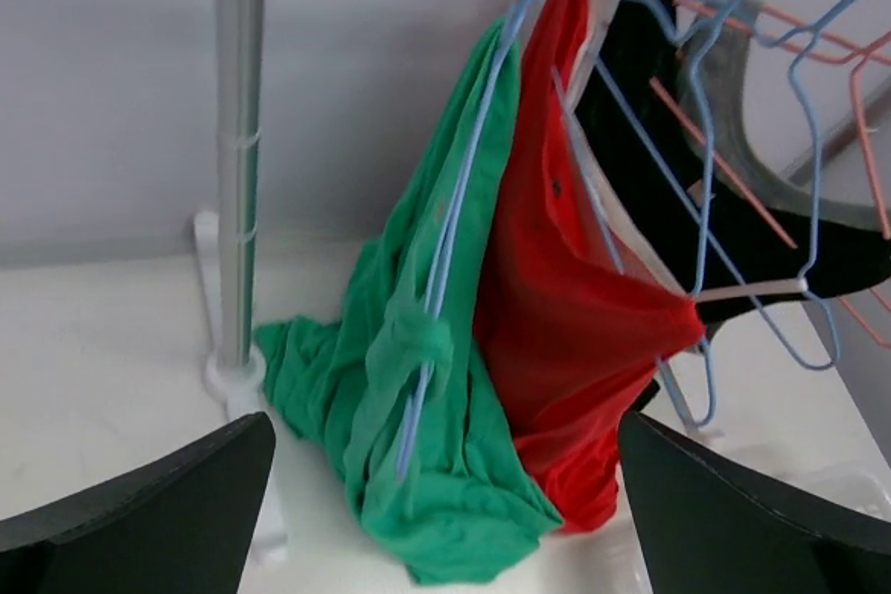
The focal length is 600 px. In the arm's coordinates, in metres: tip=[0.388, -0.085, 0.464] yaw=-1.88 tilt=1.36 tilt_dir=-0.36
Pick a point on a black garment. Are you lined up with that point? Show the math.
Black garment: at (853, 262)
Where the gripper would land if it went straight down: (319, 590)
Offset right in the picture ≈ 0.359 m
Offset up in the picture ≈ 0.214 m
Picture right, in the arm's axes = (cos(yaw), sin(yaw)) = (cos(-1.88), sin(-1.88)) = (-0.304, -0.953)
Picture up, in the arm's axes = (-sin(yaw), cos(yaw)) = (0.953, -0.304)
Move = offset right × picture right + offset up × picture up = 0.359 × (-0.304, -0.953) + 0.214 × (0.953, -0.304) = (0.095, -0.407) m
Goal = tip + move = (0.388, -0.085) + (0.095, -0.407) = (0.483, -0.492) m
Distance to move = √(0.095² + (-0.407)²) = 0.418 m
Lined up (within 0.02 m)? 0.418 ≥ 0.02, so no
